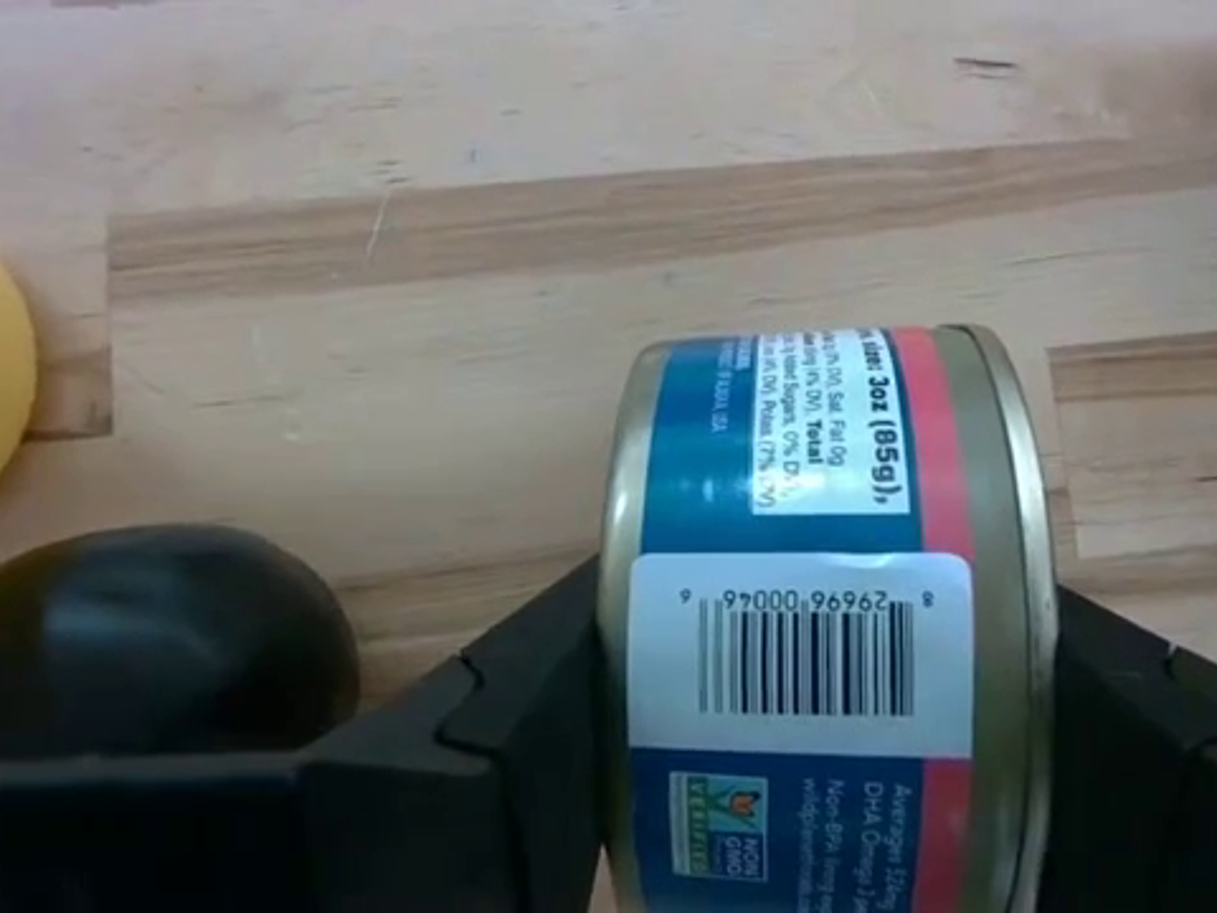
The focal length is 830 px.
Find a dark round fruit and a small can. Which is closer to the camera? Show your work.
Dark round fruit: at (155, 637), depth ≈ 11.0 cm
Small can: at (825, 592), depth ≈ 8.0 cm
Comparison: 8.0 < 11.0
Answer: small can
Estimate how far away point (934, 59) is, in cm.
17.5
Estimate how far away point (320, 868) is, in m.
0.04
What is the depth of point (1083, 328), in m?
0.17
